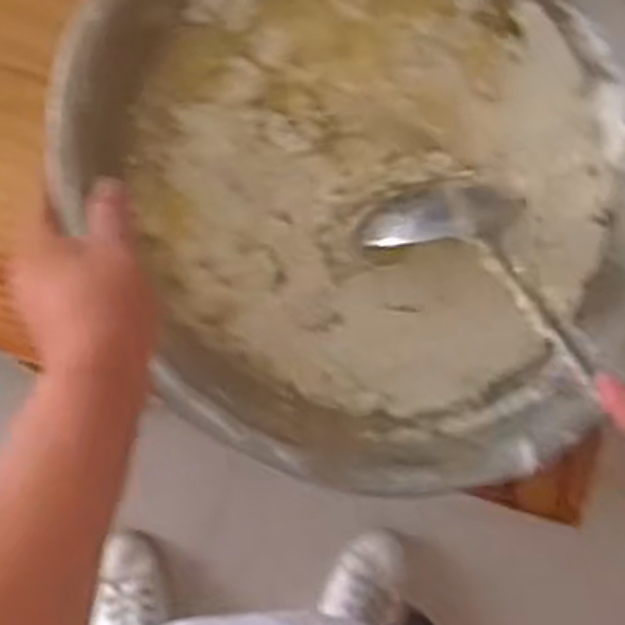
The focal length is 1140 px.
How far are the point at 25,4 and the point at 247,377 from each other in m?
0.247

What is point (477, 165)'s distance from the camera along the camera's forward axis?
2.126ft

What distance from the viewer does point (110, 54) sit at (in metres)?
0.541

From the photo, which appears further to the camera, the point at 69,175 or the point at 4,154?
the point at 4,154

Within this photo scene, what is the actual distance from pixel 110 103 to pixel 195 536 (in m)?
0.808

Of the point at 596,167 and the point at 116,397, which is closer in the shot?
the point at 116,397

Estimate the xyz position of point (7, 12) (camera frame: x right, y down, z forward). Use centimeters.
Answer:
(-17.3, -17.0, 63.0)

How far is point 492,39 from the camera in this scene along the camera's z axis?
0.656 metres

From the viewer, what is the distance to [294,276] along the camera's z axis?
632mm

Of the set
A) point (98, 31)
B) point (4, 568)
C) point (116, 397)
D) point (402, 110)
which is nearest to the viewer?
point (4, 568)

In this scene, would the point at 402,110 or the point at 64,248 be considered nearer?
the point at 64,248

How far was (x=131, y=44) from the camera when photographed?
551 mm

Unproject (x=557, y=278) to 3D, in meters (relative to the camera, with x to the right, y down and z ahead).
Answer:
(0.137, -0.019, 0.646)

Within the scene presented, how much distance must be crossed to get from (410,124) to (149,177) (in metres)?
0.146

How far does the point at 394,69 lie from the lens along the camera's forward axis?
0.626 meters

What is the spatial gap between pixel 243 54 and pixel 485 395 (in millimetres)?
230

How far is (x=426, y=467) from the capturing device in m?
0.550

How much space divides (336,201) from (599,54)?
6.66 inches

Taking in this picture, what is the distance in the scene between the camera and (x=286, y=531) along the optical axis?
128.2 cm

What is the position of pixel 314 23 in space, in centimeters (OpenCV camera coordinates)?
(0.1, -15.7, 61.6)

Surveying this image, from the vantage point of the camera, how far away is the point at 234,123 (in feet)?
1.999

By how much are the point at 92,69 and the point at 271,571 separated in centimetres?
85.1

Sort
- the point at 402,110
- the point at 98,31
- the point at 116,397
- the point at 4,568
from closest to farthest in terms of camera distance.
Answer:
the point at 4,568 < the point at 116,397 < the point at 98,31 < the point at 402,110
